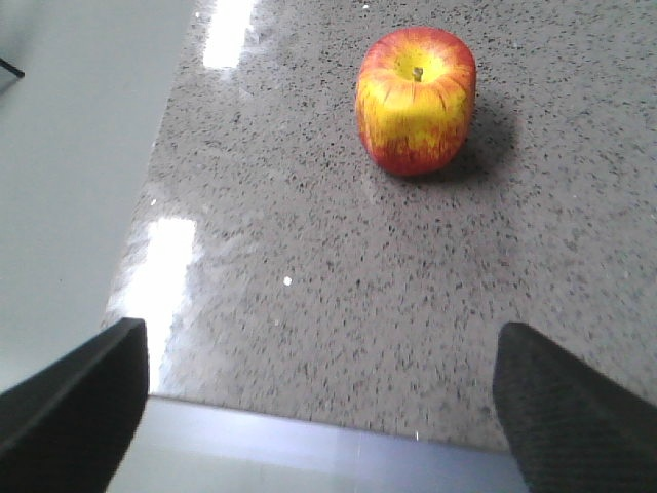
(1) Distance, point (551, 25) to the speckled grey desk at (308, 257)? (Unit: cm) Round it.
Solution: I get 23 cm.
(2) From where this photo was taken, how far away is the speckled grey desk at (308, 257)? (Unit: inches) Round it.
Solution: Maybe 12 in.
